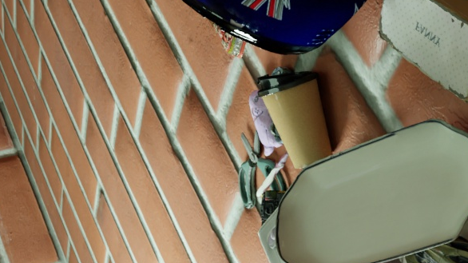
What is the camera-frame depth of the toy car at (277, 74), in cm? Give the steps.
Edge pixels: (289, 68), (277, 140)
Physical span across the view ≈ 11.4 cm
Span in the image = √((289 - 277)² + (140 - 68)²) = 73 px
Focal length ≈ 730 px
Depth = focal length · physical span / span in the image = 730 · 11.4 / 73 = 114.0 cm
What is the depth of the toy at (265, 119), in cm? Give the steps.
Edge pixels: (253, 90), (273, 151)
Physical span across the view ≈ 10.6 cm
Span in the image = √((273 - 253)² + (151 - 90)²) = 64 px
Depth = focal length · physical span / span in the image = 730 · 10.6 / 64 = 120.9 cm
